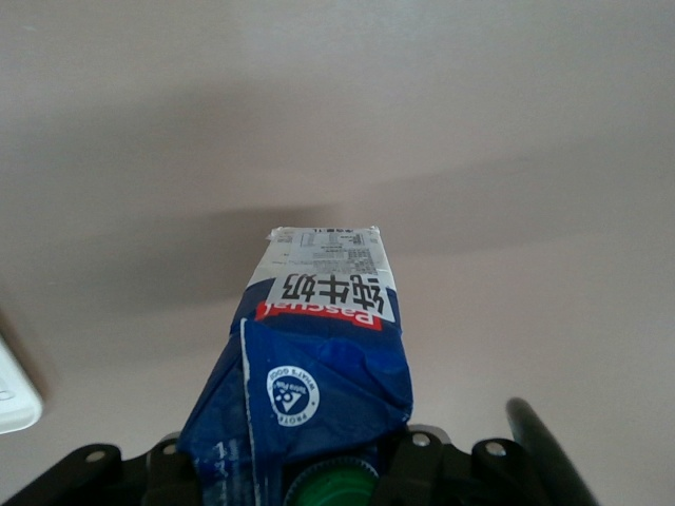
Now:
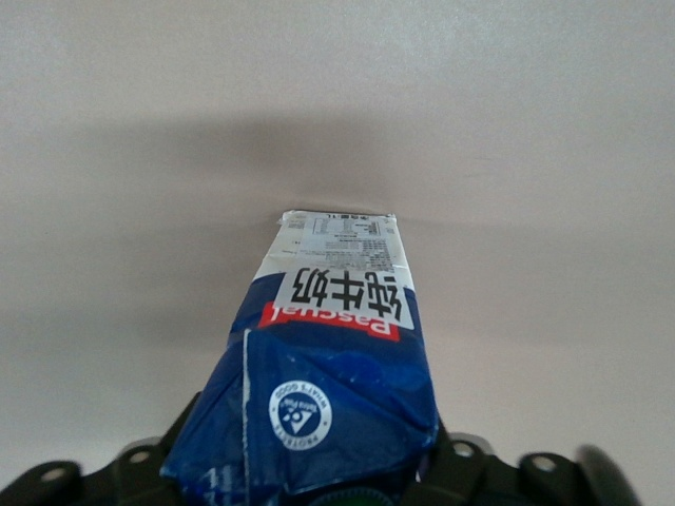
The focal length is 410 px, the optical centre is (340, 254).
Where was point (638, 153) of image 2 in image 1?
[627, 145]
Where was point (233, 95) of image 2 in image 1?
[376, 142]
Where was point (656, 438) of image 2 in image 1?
[649, 326]
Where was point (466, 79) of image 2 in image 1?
[521, 114]
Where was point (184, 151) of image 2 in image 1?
[342, 181]
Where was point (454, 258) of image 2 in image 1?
[516, 227]
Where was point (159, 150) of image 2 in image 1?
[326, 183]
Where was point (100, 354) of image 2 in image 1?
hidden
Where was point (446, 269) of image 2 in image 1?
[511, 234]
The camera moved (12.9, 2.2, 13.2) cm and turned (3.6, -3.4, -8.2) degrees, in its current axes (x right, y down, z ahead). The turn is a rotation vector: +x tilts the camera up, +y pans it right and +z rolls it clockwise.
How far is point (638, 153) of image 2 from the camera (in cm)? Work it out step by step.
In image 1: (627, 145)
Lens distortion: small
Corrected for the turn = (627, 145) rotated by (-3.6, 3.4, 8.2) degrees = (673, 213)
Parallax in y = 213 - 153 = 60 px
Pixels from centre = 213 - 254 = -41 px
Depth = (focal length * move down - pixels from centre * move ahead) / parallax = (410 * 2.2 - (-41) * 13.2) / 60 = (902 - (-541.2)) / 60 = 1443.2 / 60 = 24.1 cm
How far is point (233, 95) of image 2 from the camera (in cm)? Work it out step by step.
In image 1: (376, 142)
Lens distortion: small
Corrected for the turn = (376, 142) rotated by (-3.6, 3.4, 8.2) degrees = (414, 176)
Parallax in x = 414 - 233 = 181 px
Pixels from centre = 414 - 340 = 74 px
Depth = (focal length * move right - pixels from centre * move ahead) / parallax = (410 * 12.9 - 74 * 13.2) / 181 = (5289 - 976.8) / 181 = 4312.2 / 181 = 23.8 cm
